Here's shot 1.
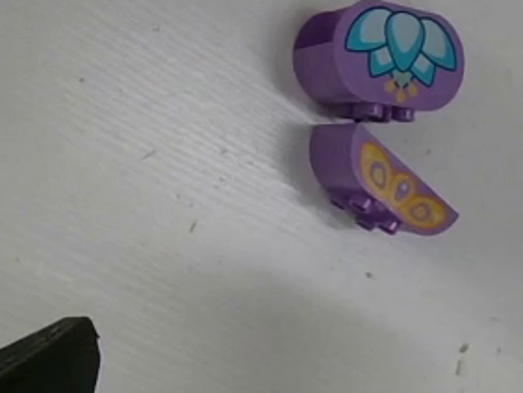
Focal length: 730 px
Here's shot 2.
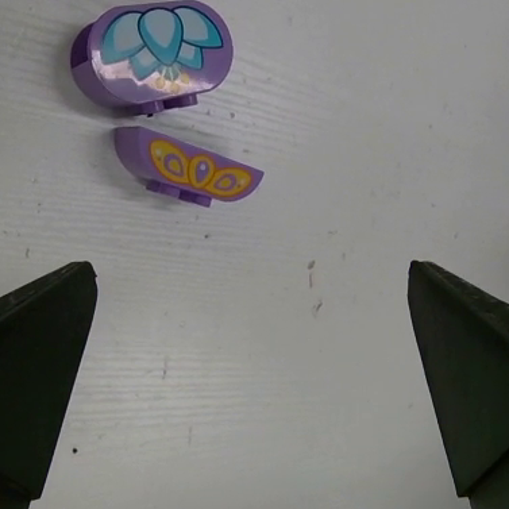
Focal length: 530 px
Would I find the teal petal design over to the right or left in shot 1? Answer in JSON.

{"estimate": "right"}

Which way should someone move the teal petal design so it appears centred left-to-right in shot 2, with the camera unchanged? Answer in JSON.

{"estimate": "right"}

